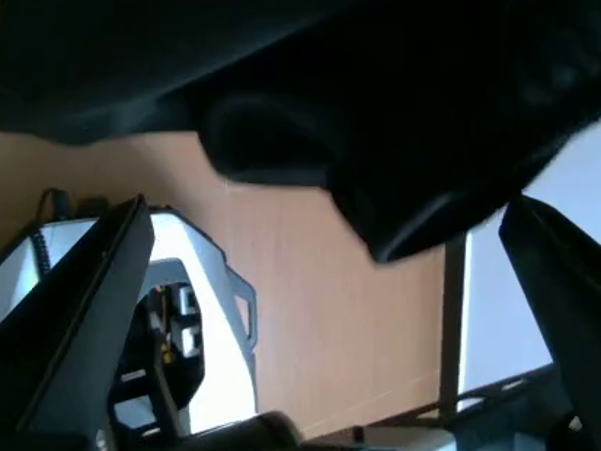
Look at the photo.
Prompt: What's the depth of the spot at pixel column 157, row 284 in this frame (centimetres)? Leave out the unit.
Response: 97.7

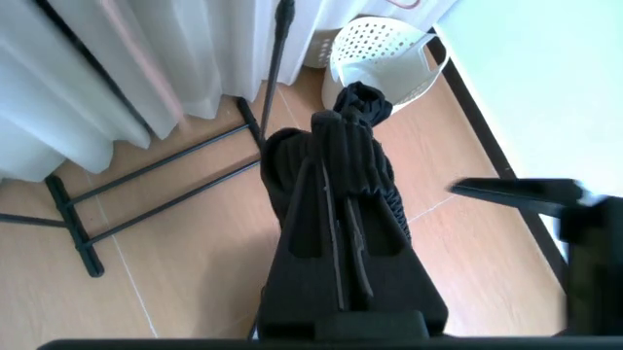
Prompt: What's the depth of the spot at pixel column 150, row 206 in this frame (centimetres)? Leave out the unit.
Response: 123.8

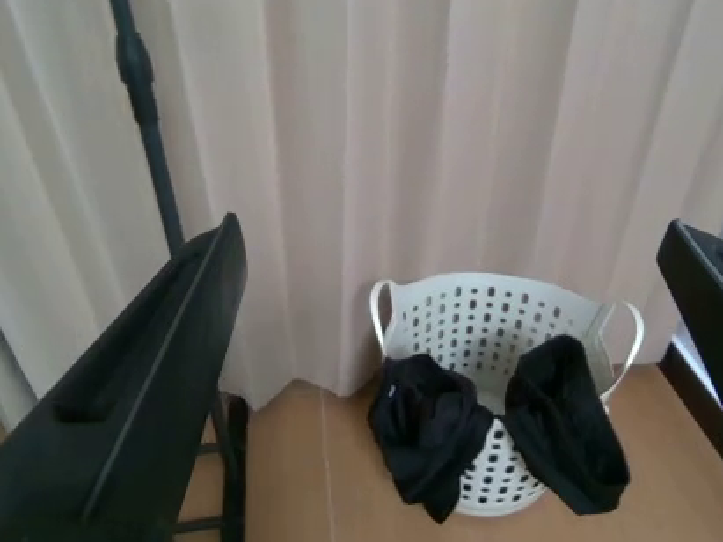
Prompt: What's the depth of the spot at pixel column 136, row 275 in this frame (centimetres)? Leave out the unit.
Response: 103.3

